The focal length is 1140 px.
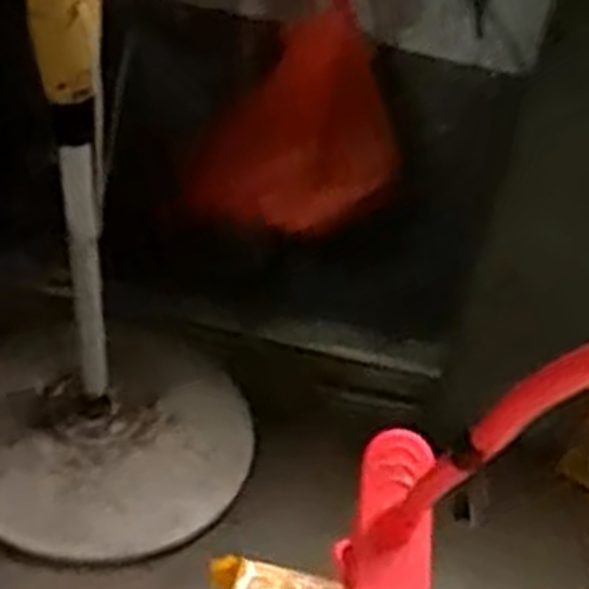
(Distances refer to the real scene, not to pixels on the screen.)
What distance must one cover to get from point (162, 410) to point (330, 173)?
1.154ft

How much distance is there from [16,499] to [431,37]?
0.699 meters

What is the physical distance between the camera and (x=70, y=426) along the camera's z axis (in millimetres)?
1331

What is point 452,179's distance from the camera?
1401mm

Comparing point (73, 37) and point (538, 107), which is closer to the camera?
point (73, 37)

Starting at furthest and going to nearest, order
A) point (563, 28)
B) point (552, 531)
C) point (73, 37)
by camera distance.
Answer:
1. point (552, 531)
2. point (563, 28)
3. point (73, 37)

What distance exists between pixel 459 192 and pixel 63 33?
56.1 centimetres

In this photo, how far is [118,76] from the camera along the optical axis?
1.311 metres

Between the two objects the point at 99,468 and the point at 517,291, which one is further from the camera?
the point at 517,291

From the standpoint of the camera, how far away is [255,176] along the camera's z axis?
1375 millimetres

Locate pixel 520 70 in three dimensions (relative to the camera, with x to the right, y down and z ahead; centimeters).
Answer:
(25.6, -25.4, 132.7)

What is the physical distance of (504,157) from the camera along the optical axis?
1.386 metres

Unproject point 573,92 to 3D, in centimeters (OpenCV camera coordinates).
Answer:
(31.7, -22.9, 133.3)

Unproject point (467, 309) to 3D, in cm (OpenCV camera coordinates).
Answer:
(22.2, 1.9, 149.0)

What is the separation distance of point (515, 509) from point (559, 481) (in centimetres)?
6.5

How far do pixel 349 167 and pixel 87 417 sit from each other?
0.430 meters

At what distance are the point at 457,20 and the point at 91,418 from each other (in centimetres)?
61.7

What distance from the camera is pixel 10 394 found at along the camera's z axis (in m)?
1.348

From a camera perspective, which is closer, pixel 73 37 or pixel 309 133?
pixel 73 37

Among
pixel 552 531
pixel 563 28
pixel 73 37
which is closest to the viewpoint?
pixel 73 37

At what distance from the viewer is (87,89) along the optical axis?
1.109 m

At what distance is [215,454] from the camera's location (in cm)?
132.8

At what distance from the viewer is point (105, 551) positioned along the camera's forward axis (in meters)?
1.265
